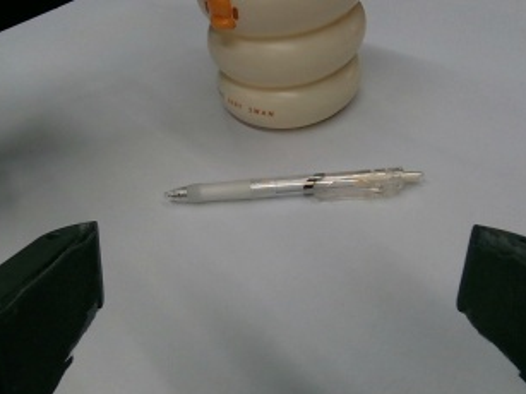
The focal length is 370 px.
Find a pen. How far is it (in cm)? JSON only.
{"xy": [365, 184], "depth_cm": 20.6}
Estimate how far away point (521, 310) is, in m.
0.072
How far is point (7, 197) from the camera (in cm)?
26.1
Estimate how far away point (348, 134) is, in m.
0.242
